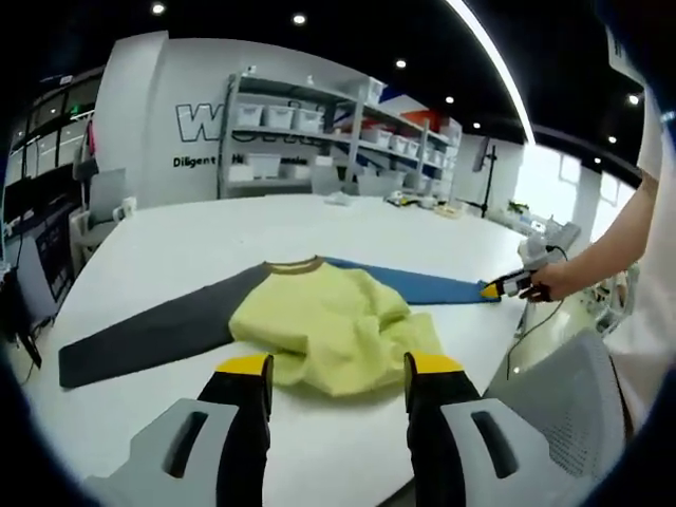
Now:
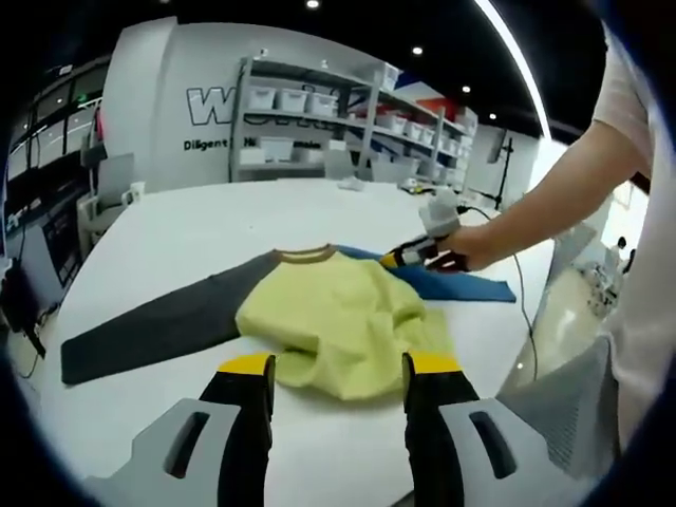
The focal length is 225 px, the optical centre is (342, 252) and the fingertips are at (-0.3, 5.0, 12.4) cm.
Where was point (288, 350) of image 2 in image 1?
[280, 352]
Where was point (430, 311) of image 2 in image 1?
[416, 314]
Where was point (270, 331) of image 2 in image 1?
[263, 335]
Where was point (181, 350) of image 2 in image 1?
[176, 354]
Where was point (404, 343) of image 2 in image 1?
[390, 344]
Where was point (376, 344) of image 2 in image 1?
[363, 346]
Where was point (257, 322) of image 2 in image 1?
[250, 328]
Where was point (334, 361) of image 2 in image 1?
[323, 362]
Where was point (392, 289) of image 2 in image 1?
[378, 296]
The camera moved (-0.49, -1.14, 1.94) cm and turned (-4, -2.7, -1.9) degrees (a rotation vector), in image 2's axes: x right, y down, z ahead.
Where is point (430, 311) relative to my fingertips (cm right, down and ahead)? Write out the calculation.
Same point in image 1: (416, 314)
Lens distortion: small
Without the rotation = (416, 314) rotated by (4, 2.7, 1.9) degrees = (425, 301)
Disparity in y = 301 − 311 = -10 px
Pixels from centre = 301 − 252 = 49 px
Depth = (focal length × move down − pixels from centre × move ahead) ÷ disparity = (225 × (-1.14) − 49 × 1.94) ÷ (-10) = (-256.5 − 95.06) ÷ (-10) = -351.56 ÷ (-10) = 35.2 cm
Right of the camera ≈ 14.9 cm
Down from the camera ≈ 9.9 cm
From the fingertips = (right, down, depth) − fingertips = (14.9, 9.9, 35.2) − (-0.3, 5.0, 12.4) = (15.2, 4.9, 22.8) cm
Is that point where the fingertips would close? no
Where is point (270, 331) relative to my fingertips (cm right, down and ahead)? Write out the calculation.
Same point in image 1: (263, 335)
Lens distortion: too large to triangulate
Estimated depth ≈ 23.9 cm
Right of the camera ≈ -8.2 cm
Down from the camera ≈ 9.0 cm
From the fingertips = (right, down, depth) − fingertips = (-8.2, 9.0, 23.9) − (-0.3, 5.0, 12.4) = (-7.9, 4.0, 11.5) cm
Is that point where the fingertips would close? no
